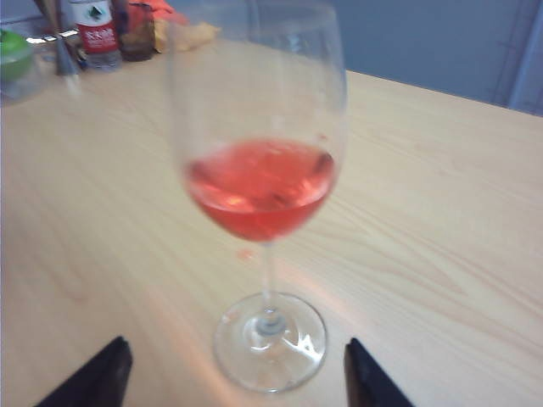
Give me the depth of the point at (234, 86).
27.6 in
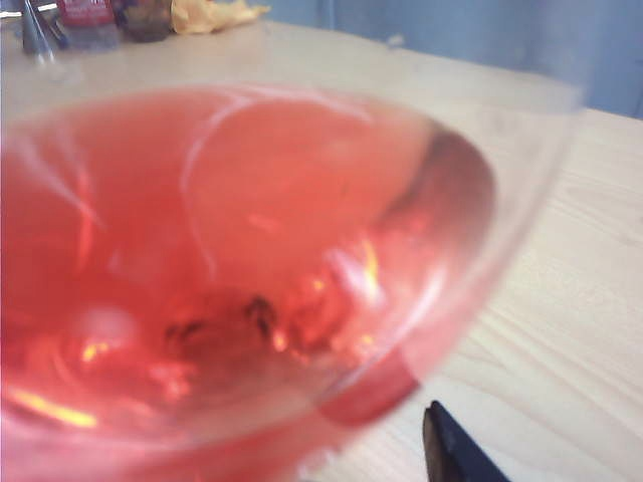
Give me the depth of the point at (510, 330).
8.3 in
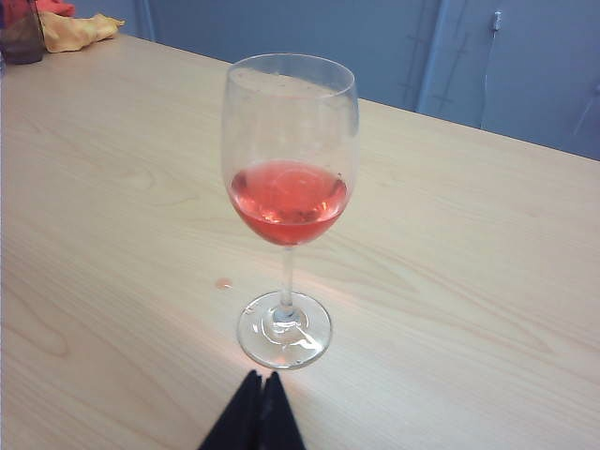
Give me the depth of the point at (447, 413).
11.3 in
